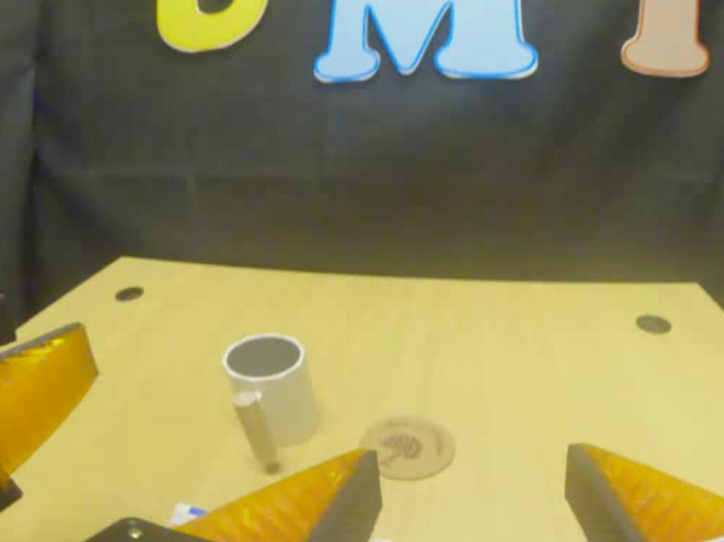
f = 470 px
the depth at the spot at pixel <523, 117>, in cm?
About 60.2 centimetres
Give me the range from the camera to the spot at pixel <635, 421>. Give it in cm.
About 38.7 centimetres
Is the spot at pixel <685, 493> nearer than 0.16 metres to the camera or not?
Yes
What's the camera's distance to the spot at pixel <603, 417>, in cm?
About 40.4 centimetres
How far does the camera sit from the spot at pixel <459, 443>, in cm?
About 40.1 centimetres
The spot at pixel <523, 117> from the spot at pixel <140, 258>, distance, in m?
About 0.798 metres
